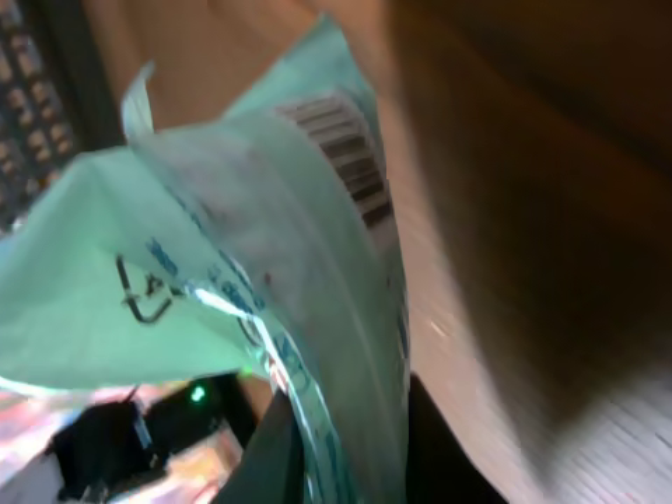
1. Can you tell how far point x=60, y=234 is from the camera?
103 millimeters
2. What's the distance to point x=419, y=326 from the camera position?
119 millimeters
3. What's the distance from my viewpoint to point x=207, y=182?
84 millimeters
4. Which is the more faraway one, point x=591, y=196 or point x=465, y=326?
Point x=465, y=326
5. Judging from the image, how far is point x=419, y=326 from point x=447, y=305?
16 millimeters
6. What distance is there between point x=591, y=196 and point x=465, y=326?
46 millimeters
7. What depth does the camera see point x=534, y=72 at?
64 millimeters
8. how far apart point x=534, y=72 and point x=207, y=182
57 millimeters
